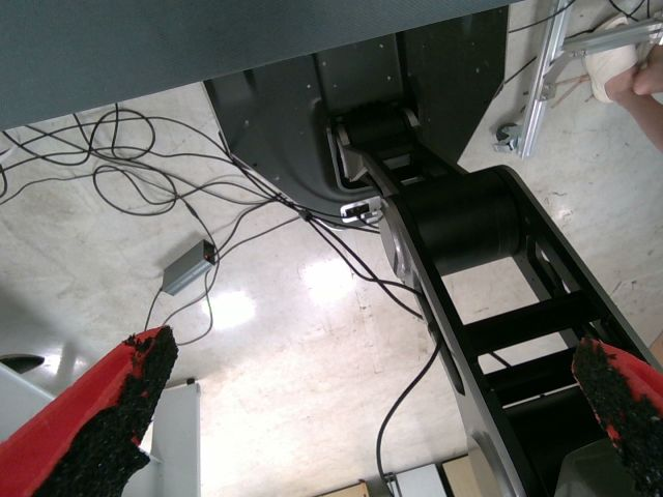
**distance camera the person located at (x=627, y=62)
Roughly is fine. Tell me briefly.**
It's 1.2 metres away.

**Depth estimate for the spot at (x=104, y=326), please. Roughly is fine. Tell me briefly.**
The camera is 1.6 metres from the spot at (x=104, y=326).

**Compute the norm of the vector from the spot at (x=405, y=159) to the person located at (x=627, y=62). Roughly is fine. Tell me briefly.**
It's about 0.9 metres.

